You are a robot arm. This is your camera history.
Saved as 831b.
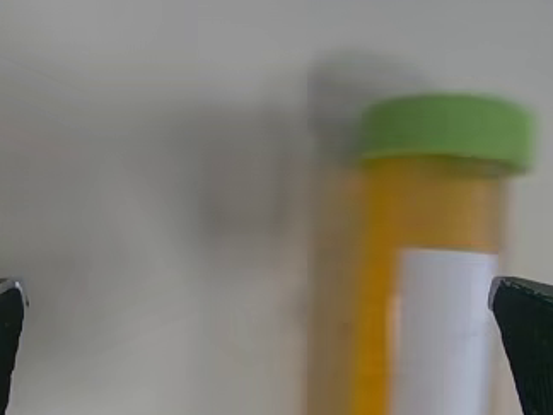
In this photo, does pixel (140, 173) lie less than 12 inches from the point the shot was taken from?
Yes.

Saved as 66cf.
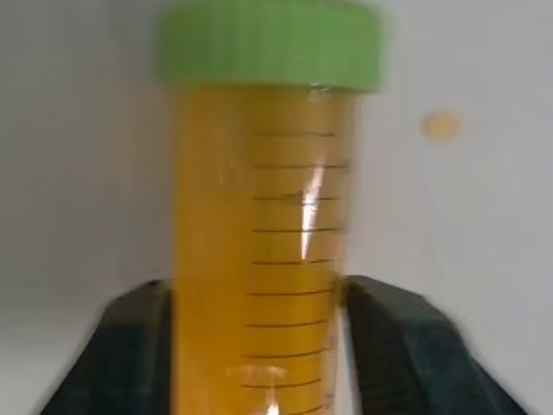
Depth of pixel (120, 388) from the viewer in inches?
The z-distance from the camera to pixel (120, 388) is 2.6 inches.

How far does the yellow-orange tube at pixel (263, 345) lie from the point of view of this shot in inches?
The yellow-orange tube at pixel (263, 345) appears at a camera distance of 3.8 inches.

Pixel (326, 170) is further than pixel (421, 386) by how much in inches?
The extra depth of pixel (326, 170) over pixel (421, 386) is 1.1 inches.

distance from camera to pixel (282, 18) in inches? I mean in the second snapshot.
The z-distance from the camera to pixel (282, 18) is 3.4 inches.

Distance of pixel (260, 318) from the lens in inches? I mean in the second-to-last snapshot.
The depth at pixel (260, 318) is 5.7 inches.

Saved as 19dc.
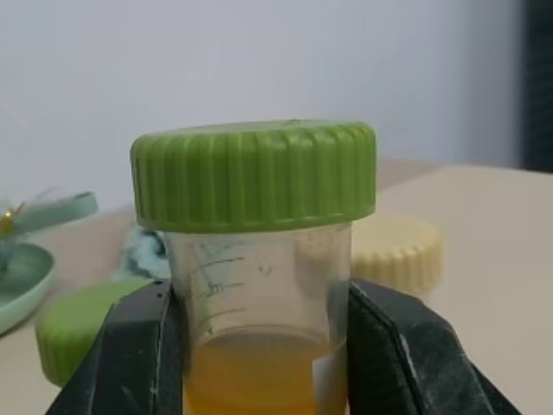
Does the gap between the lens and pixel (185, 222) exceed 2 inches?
Yes.

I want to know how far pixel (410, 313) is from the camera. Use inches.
Pixel (410, 313) lies at roughly 3.3 inches from the camera.

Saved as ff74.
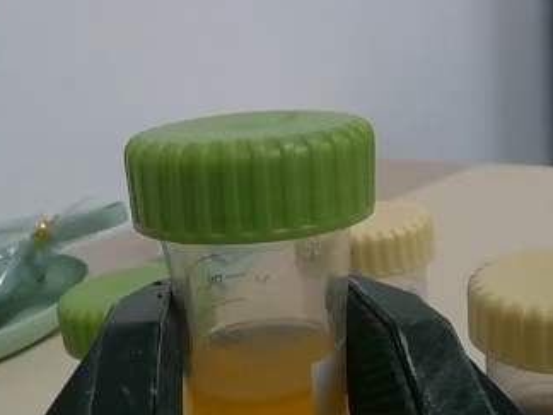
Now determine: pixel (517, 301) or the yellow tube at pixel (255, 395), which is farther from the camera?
Comparing how far pixel (517, 301) and the yellow tube at pixel (255, 395) are from the camera, the farther is pixel (517, 301).

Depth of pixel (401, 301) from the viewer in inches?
The depth at pixel (401, 301) is 3.5 inches.

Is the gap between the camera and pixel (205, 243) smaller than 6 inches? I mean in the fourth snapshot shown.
Yes.

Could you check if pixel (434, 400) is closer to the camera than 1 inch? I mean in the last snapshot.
No.

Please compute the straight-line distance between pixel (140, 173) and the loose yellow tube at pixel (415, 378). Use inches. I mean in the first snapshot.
The distance separating pixel (140, 173) and the loose yellow tube at pixel (415, 378) is roughly 2.7 inches.

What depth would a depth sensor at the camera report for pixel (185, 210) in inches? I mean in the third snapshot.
The distance between the camera and pixel (185, 210) comes out to 3.2 inches.

